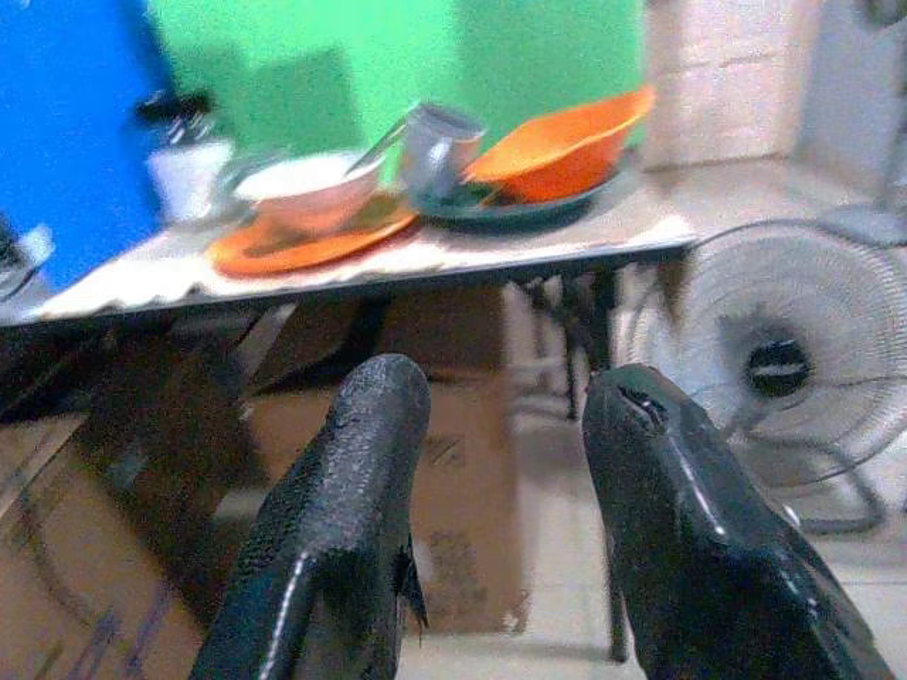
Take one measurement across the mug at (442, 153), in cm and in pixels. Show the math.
Actual span ≈ 7.2 cm
Edges: (405, 145), (472, 160)
Span in pixels = √((472 - 405)² + (160 - 145)²) = 69 px
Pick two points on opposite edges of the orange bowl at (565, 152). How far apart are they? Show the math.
Actual span ≈ 15.3 cm
Edges: (471, 180), (626, 135)
Span in pixels = √((626 - 471)² + (180 - 135)²) = 161 px
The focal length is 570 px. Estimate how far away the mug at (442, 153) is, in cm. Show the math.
Distance from the camera = focal length × actual span / span in pixels = 570 × 7.2 / 69 = 59.5 cm
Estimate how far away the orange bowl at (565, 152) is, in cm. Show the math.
Distance from the camera = focal length × actual span / span in pixels = 570 × 15.3 / 161 = 54.2 cm
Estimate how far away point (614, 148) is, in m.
0.540
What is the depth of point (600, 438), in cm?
8.7
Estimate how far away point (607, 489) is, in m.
0.084
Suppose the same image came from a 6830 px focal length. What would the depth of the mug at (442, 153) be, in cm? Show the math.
Distance from the camera = focal length × actual span / span in pixels = 6830 × 7.2 / 69 = 712.7 cm
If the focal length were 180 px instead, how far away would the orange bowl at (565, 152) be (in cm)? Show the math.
Distance from the camera = focal length × actual span / span in pixels = 180 × 15.3 / 161 = 17.1 cm
